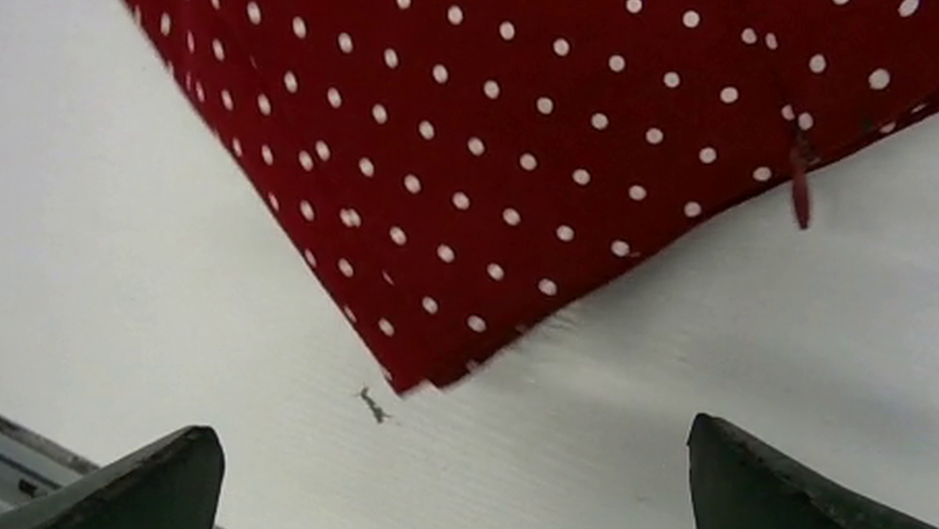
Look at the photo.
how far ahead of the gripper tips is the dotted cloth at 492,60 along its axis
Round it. 4in.
